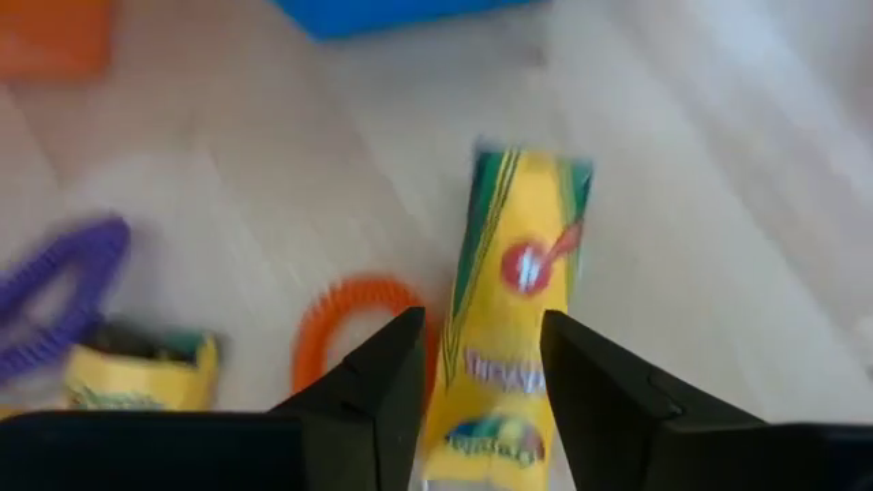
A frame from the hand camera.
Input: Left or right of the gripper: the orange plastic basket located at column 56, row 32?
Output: left
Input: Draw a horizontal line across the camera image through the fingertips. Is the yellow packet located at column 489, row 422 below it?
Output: yes
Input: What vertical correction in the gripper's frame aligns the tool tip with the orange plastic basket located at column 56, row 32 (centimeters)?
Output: 7.3 cm up
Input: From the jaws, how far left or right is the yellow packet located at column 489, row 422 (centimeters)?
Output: 0.2 cm right
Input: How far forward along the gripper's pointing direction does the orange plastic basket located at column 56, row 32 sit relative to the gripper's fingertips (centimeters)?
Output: around 6.2 cm
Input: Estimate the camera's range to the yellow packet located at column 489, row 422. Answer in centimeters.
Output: around 10.8 cm
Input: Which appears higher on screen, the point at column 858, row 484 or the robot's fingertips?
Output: the robot's fingertips
